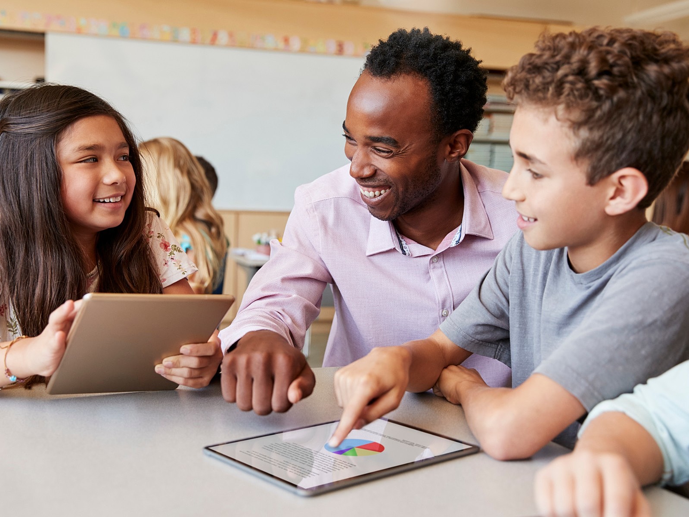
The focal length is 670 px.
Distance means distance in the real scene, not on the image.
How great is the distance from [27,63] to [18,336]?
4.93 m

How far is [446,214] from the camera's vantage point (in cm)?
156

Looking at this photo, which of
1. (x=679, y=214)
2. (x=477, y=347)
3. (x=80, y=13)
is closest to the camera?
(x=477, y=347)

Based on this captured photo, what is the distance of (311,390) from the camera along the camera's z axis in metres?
0.92

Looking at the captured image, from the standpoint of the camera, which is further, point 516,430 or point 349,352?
point 349,352

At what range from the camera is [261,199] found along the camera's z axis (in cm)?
579

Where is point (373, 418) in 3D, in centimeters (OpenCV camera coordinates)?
(4, 20, 82)

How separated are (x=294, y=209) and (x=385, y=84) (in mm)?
346

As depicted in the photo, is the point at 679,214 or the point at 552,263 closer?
the point at 552,263

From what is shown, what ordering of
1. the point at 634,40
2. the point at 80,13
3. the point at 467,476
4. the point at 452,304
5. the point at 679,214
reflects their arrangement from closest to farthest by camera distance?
the point at 467,476, the point at 634,40, the point at 452,304, the point at 679,214, the point at 80,13

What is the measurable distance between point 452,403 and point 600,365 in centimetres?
31

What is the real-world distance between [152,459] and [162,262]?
82 cm

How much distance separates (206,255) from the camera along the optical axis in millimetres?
2910

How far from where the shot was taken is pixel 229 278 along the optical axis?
5734mm

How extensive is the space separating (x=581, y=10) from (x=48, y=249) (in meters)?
6.13

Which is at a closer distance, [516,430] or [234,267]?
[516,430]

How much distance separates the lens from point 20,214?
4.29 feet

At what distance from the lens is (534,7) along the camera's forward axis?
615 centimetres

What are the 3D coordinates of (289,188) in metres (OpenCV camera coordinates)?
(-0.48, -0.61, 5.86)

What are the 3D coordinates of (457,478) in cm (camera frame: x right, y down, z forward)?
(12, 24, 73)

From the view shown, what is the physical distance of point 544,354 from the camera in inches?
40.0

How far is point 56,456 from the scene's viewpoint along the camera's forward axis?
742mm

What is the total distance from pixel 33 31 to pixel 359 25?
2599 mm
